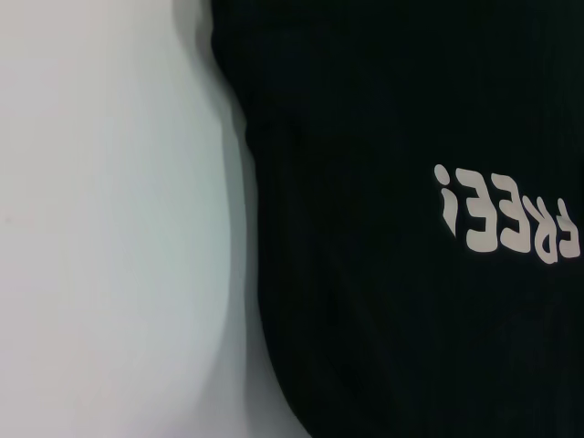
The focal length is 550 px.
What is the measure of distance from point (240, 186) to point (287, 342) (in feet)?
0.23

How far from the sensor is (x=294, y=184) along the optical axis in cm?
24.2

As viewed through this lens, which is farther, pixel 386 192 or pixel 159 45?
pixel 386 192

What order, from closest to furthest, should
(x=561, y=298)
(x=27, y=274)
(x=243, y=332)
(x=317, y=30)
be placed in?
(x=27, y=274) → (x=243, y=332) → (x=317, y=30) → (x=561, y=298)

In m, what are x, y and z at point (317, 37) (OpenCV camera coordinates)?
(0.016, -0.092, 0.278)

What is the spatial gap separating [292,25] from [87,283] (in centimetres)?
15.6

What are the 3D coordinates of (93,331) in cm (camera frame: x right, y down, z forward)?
(-6.4, 3.6, 18.5)

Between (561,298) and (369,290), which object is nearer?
(369,290)

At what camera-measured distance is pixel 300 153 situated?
0.813 feet

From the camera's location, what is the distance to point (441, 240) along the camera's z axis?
1.033 feet

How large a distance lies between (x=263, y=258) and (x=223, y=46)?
0.09m

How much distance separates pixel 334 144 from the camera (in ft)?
0.86

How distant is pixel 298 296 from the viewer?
23.0 centimetres

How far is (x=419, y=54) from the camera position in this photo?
1.174 ft

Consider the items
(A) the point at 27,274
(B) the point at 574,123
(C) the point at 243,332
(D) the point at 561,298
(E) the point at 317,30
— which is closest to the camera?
(A) the point at 27,274

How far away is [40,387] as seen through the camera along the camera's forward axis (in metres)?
0.17

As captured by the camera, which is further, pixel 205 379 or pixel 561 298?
pixel 561 298

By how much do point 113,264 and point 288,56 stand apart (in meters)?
0.13

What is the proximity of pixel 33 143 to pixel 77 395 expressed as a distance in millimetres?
84

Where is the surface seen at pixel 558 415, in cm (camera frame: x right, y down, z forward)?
(17.2, 12.2, 35.3)

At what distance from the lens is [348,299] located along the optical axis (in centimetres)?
24.5

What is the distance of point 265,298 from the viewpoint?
22.9 cm

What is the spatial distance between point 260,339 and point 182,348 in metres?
0.04
